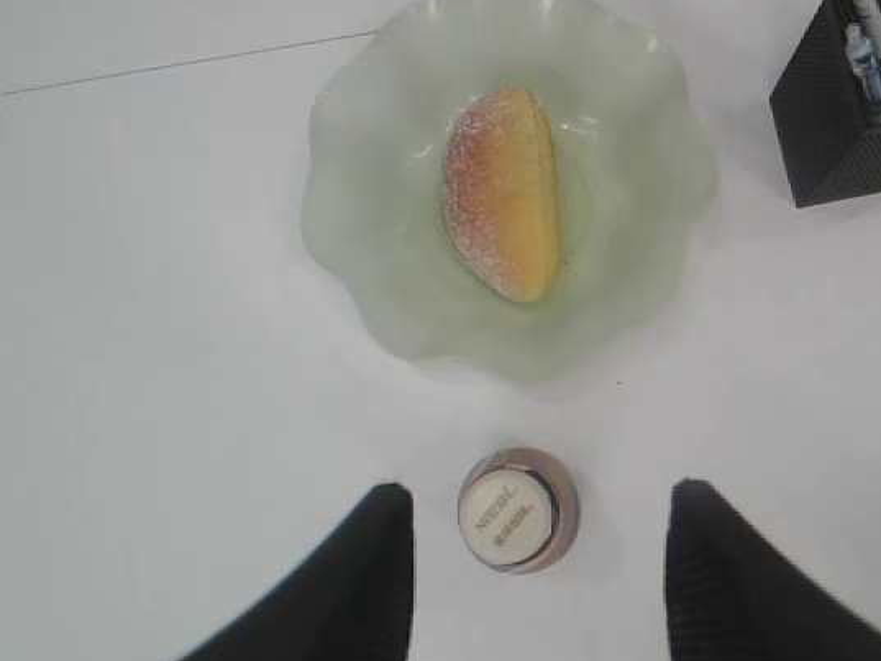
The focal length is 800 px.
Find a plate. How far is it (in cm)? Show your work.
Location: (657, 158)
Endpoints: (310, 143), (698, 212)
Apparent span = sqrt((698 - 310)**2 + (212 - 143)**2) = 394 px
Physical span ~ 20.9 cm
Distance = focal length * physical span / apparent span = 800 * 20.9 / 394 = 42.4 cm
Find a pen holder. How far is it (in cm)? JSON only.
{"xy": [853, 125], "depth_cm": 37.6}
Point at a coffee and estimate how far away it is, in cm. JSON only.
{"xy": [517, 514], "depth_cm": 28.0}
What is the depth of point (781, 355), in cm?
45.4
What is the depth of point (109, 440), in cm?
46.3
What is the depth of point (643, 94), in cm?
44.8
